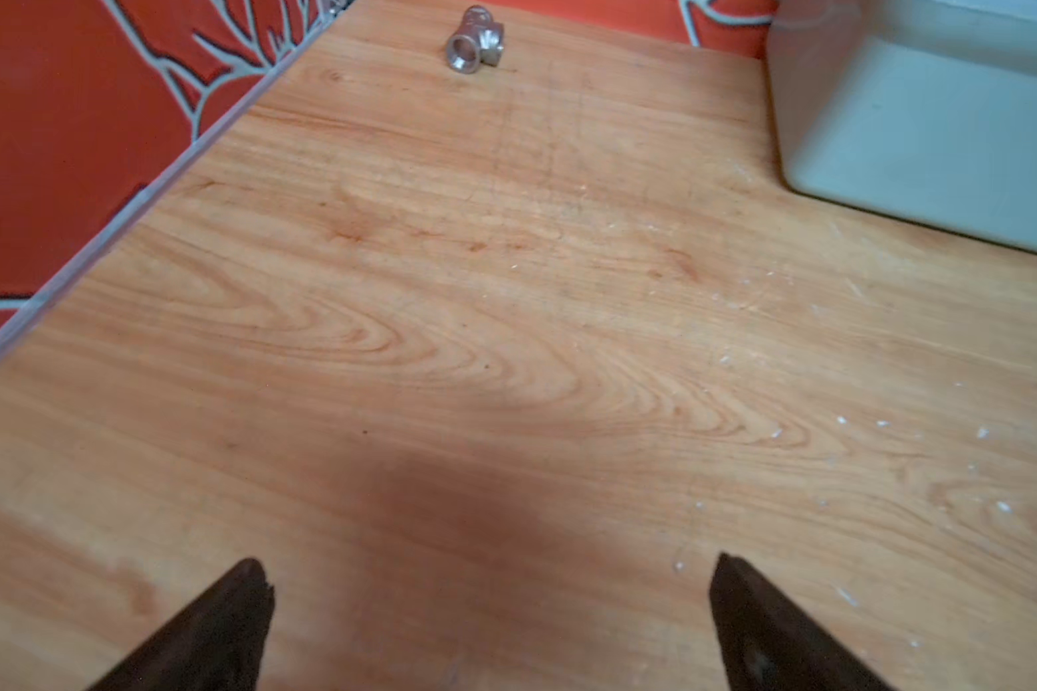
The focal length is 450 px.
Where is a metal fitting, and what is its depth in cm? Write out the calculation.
Location: (473, 39)
Opposite edges: (455, 30), (500, 58)
Size in pixels = sqrt((500 - 455)**2 + (58 - 30)**2) = 53 px
True size ~ 3.7 cm
Depth = focal length * true size / size in pixels = 450 * 3.7 / 53 = 31.4 cm
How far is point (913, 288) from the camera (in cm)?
24.3
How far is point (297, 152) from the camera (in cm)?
28.3
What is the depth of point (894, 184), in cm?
24.9
